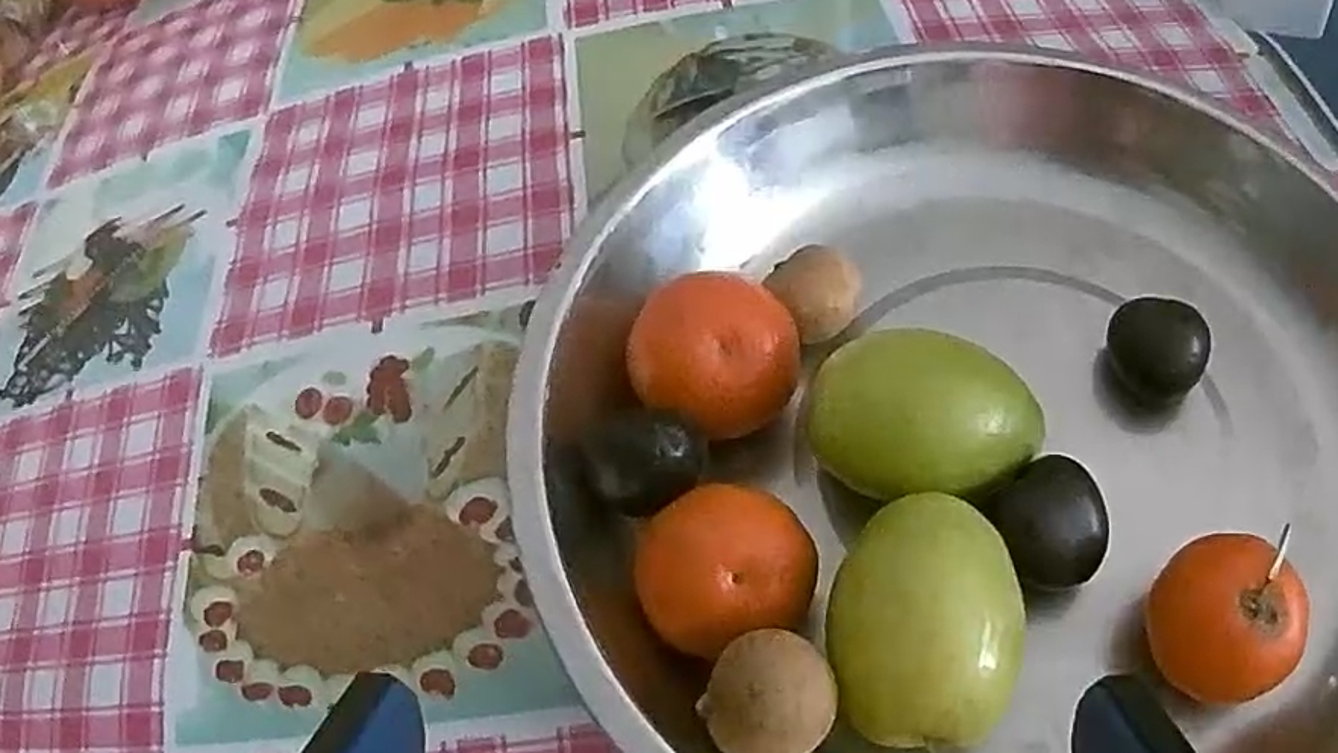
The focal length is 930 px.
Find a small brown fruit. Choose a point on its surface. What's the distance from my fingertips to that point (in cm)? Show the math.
Where the fingertips would meet: at (749, 692), depth ≈ 12.9 cm
Small brown fruit: at (765, 709), depth ≈ 16.1 cm
Forward = object depth - fingertip depth = 16.1 - 12.9 = 3.2 cm
Right of the fingertips ≈ 0.3 cm
Down from the fingertips ≈ 1.2 cm
Total distance = √(forward² + right² + down²) = √(3.2² + 0.3² + 1.2²) = 3.4 cm
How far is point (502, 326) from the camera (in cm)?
25.0
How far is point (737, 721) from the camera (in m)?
0.163
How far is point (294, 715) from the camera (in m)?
0.197
